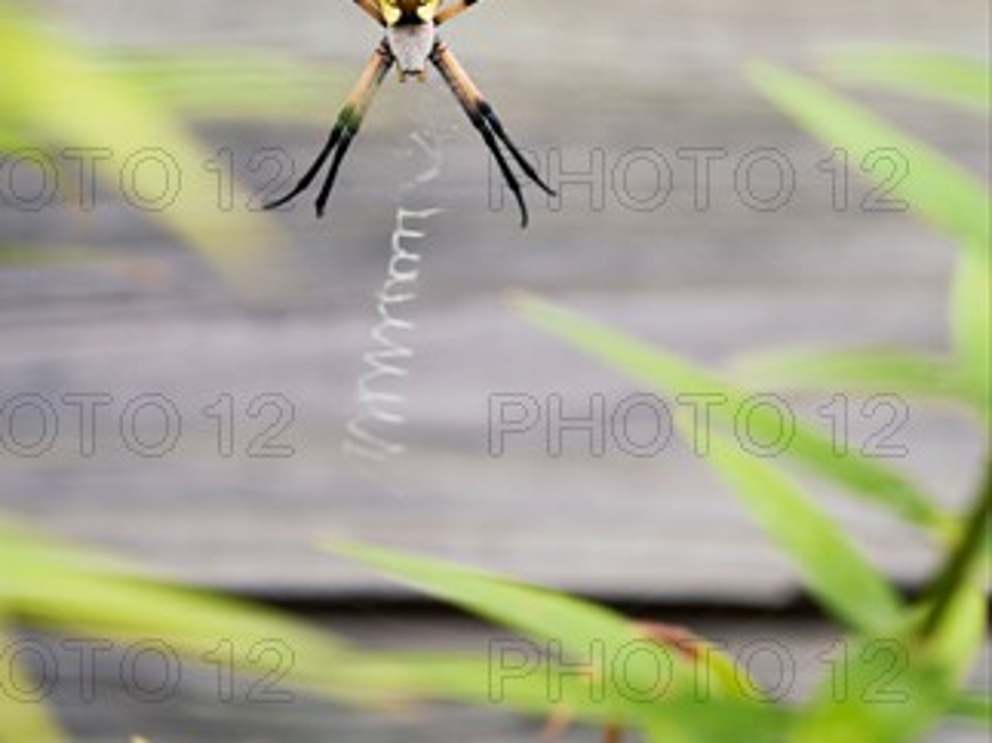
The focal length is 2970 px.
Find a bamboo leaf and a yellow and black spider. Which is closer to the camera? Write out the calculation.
Bamboo leaf: at (738, 459), depth: about 39.5 cm
Yellow and black spider: at (413, 19), depth: about 51.1 cm
Compare the depths: 39.5 < 51.1
Closer: bamboo leaf
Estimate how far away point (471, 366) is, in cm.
53.7
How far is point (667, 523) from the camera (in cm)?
53.8
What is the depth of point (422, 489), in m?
0.538
